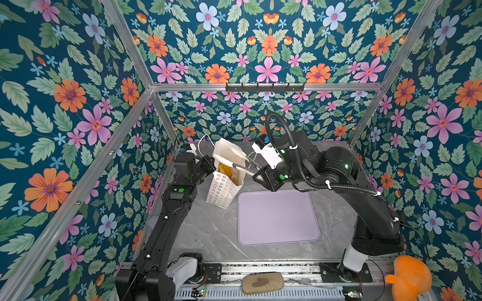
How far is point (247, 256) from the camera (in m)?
0.806
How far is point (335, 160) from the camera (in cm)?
36.8
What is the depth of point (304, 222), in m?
0.900
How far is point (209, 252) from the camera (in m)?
0.818
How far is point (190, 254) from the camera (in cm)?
67.5
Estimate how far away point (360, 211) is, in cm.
41.7
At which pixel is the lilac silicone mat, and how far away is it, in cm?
(276, 216), 90.8 cm
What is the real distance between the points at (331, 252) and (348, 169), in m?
0.613
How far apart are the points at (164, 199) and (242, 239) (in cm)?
45.1
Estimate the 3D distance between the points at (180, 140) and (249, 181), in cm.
58.9
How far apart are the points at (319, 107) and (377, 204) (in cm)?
78.9
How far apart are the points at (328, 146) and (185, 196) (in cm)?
99.1
